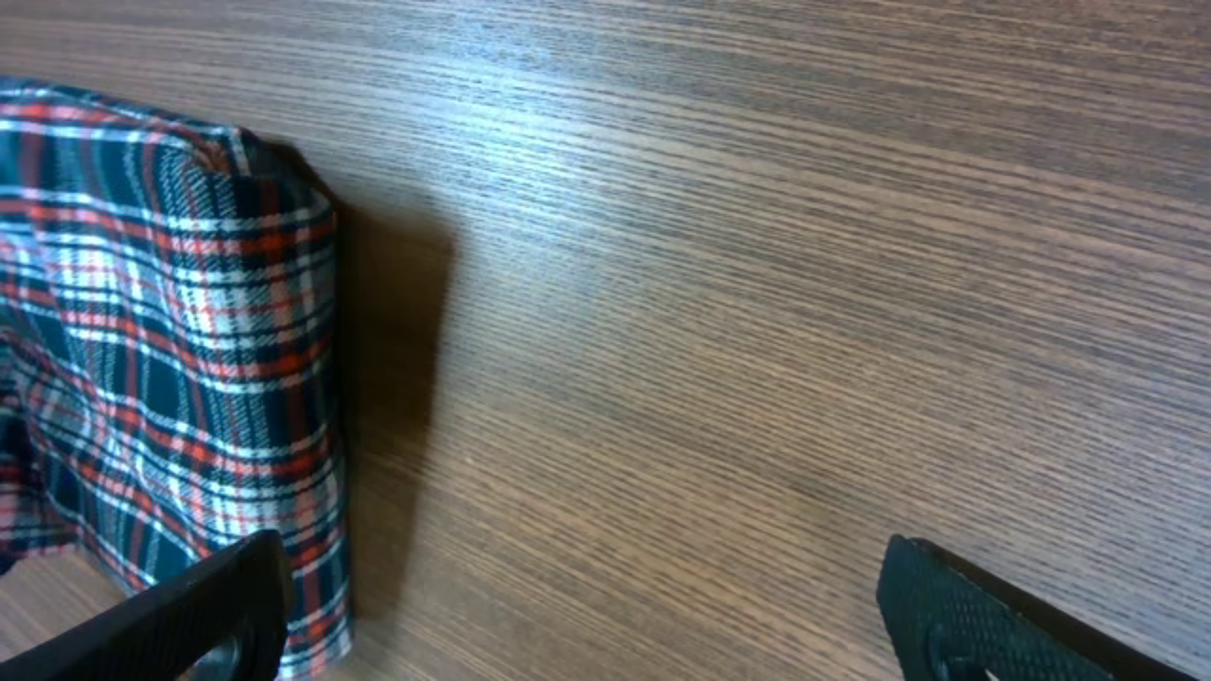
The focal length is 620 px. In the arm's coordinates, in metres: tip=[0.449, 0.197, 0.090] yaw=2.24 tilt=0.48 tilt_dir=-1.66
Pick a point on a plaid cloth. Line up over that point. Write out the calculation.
Plaid cloth: at (171, 445)
Where the gripper would land: (715, 422)
Error right in the image ≈ -0.186 m
Error up in the image ≈ -0.016 m
Image right, in the arm's axes = (cos(yaw), sin(yaw)) = (cos(2.24), sin(2.24)) = (-0.620, 0.784)
Image up, in the arm's axes = (-sin(yaw), cos(yaw)) = (-0.784, -0.620)
Move = error right × image right + error up × image up = -0.186 × (-0.620, 0.784) + (-0.016) × (-0.784, -0.620) = (0.128, -0.136) m
Target = tip + move = (0.449, 0.197) + (0.128, -0.136) = (0.577, 0.061) m
Distance to move = √(0.128² + (-0.136)²) = 0.187 m
Lined up to begin with (within 0.02 m)? 0.187 ≥ 0.02, so no
